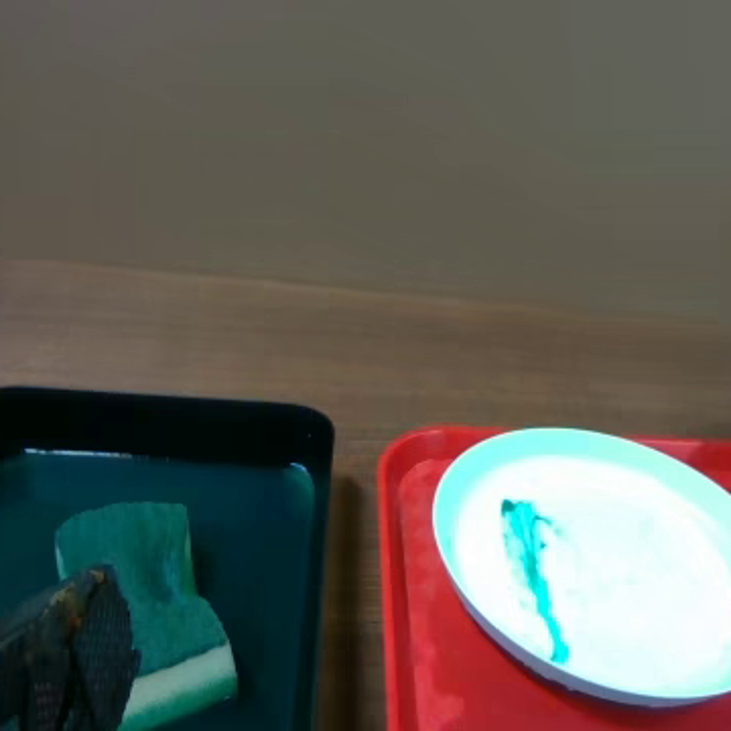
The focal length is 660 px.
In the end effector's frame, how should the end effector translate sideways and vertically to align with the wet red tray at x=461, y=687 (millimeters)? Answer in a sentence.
You'd move 1 mm to the right and 167 mm down.
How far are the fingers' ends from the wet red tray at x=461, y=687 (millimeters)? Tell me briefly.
Estimated at 203 mm.
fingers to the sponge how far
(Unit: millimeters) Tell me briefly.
Looks like 230 mm.
